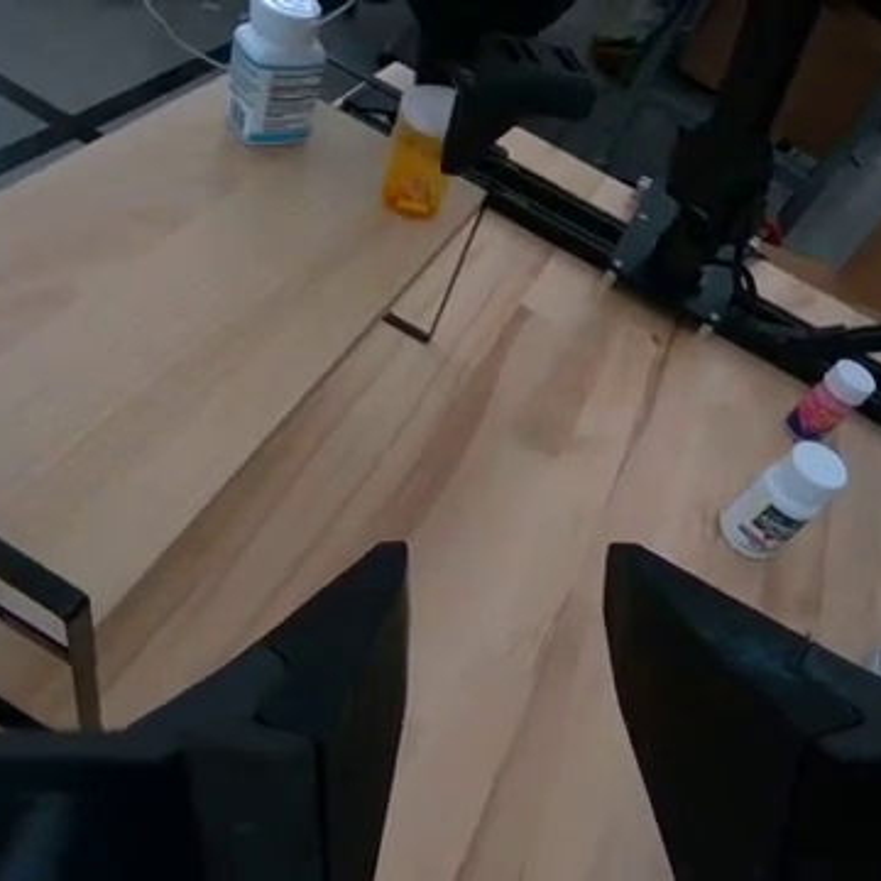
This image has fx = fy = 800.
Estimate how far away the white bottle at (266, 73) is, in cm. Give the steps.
Physical size ≈ 5.6 cm
Edges: (228, 73), (321, 73)
Size in pixels = 321 − 228 = 93 px
Distance from the camera = focal length × physical size / size in pixels = 800 × 5.6 / 93 = 48.2 cm
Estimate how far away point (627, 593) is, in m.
0.096
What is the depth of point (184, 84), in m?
2.411
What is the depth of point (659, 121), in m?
2.966
